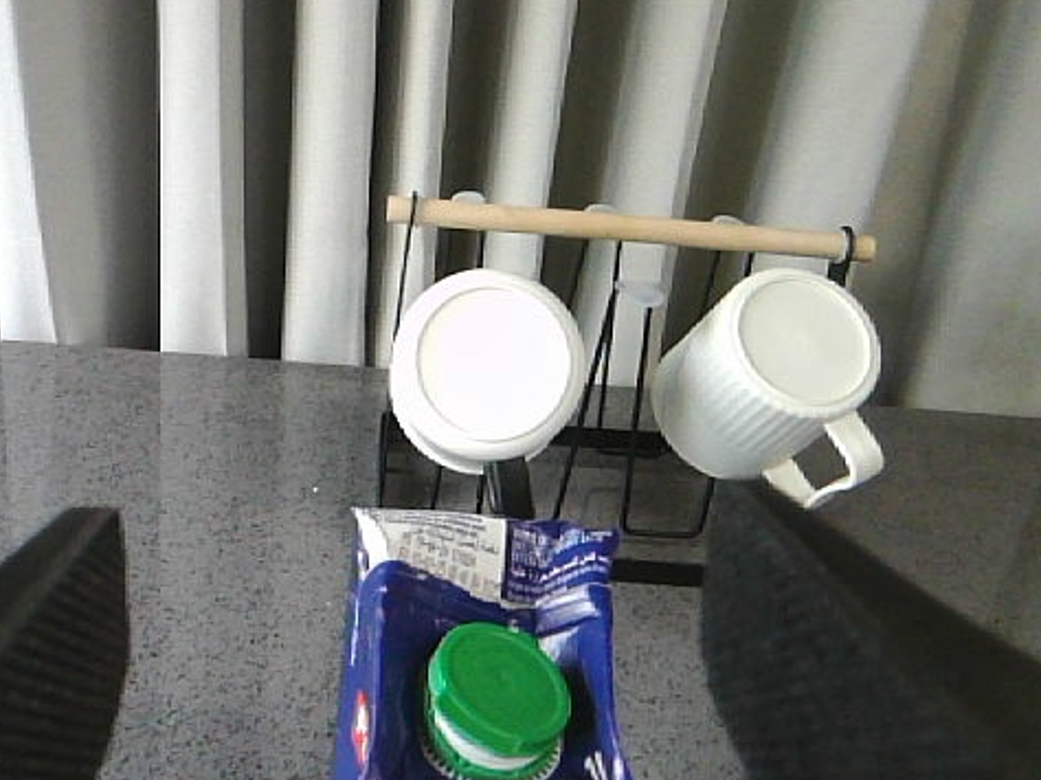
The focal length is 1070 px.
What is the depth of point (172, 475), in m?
0.605
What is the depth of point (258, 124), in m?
0.686
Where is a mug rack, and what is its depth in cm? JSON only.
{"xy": [618, 442], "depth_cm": 66.2}
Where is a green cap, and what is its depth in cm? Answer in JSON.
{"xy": [497, 697], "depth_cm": 22.0}
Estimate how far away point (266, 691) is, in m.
0.469
